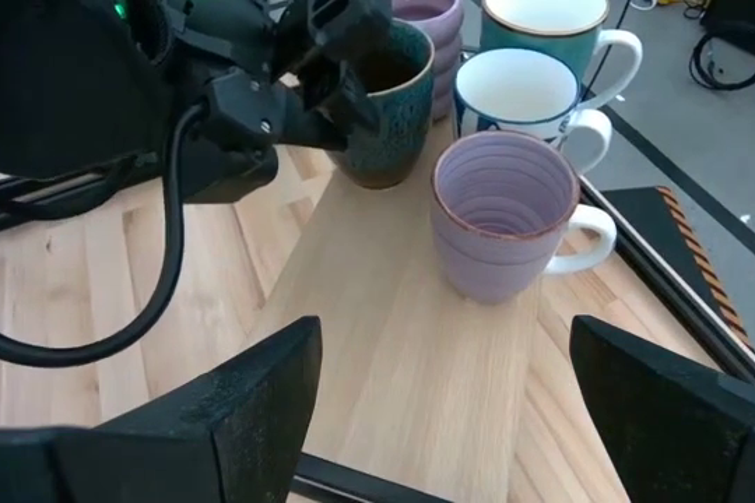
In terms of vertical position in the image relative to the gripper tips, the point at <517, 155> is further up.
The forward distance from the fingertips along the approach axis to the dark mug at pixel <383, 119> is 0.23 meters.
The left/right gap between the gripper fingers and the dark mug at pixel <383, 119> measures 0.03 meters to the left.
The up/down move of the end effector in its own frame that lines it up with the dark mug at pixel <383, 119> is 0.03 meters up.
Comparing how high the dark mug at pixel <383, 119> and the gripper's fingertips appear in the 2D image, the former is higher.
